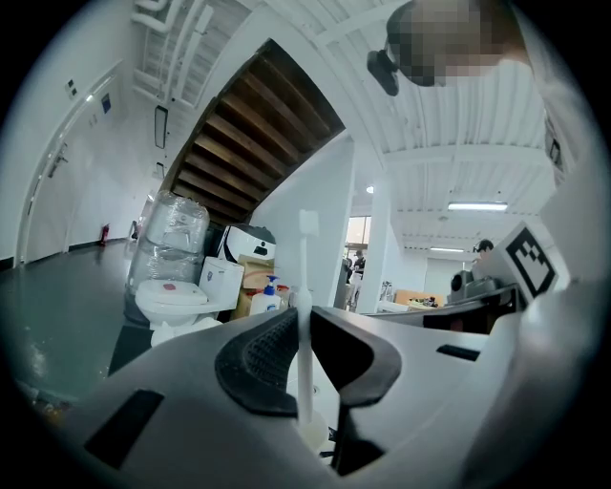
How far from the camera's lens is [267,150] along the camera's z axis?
159.4 centimetres

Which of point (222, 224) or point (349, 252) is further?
point (349, 252)

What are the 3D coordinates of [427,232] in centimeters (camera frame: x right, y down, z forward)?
(389.6, -28.5, 375.8)

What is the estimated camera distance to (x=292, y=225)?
165.2 cm

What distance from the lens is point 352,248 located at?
5.323 m

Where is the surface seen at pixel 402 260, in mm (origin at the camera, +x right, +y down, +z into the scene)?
(4487, 864, 5839)

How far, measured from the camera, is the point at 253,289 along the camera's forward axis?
3.631 ft

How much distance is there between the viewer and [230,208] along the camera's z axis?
2161 mm

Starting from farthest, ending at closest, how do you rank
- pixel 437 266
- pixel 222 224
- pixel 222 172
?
pixel 437 266 > pixel 222 224 > pixel 222 172

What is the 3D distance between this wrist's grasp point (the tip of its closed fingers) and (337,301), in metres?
1.809

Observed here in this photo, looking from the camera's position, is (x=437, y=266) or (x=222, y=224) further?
(x=437, y=266)

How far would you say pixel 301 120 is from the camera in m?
1.380

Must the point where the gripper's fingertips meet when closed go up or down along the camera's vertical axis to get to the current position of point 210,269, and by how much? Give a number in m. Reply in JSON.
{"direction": "down", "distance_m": 0.156}

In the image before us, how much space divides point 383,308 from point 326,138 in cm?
241.5

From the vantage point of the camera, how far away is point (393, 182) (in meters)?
2.260

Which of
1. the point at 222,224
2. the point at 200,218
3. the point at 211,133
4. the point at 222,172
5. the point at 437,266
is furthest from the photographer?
the point at 437,266

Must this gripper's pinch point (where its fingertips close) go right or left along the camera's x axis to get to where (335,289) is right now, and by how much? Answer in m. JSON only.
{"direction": "right", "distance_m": 0.264}

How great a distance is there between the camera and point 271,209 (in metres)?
2.062

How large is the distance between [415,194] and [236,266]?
3.262 meters

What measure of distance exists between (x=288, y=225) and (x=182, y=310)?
132.2 cm

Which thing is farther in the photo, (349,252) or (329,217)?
(349,252)

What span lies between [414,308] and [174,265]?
3.787 m

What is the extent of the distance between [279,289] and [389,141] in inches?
89.84

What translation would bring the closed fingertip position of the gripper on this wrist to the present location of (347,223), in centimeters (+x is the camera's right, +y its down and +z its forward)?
(40.0, -21.9, 120.5)

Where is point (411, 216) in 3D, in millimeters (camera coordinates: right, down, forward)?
(2652, -624, 3050)

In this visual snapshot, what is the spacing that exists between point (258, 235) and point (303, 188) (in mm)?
827

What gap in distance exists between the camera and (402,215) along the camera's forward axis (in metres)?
3.200
